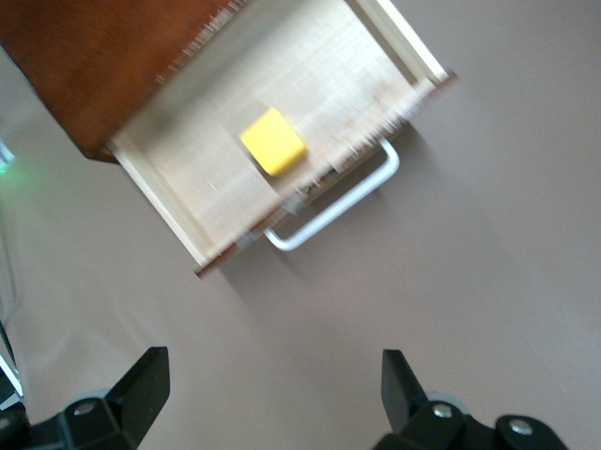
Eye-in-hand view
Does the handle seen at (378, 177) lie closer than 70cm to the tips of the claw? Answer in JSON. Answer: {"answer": true}
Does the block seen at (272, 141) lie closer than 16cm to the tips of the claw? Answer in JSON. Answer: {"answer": false}
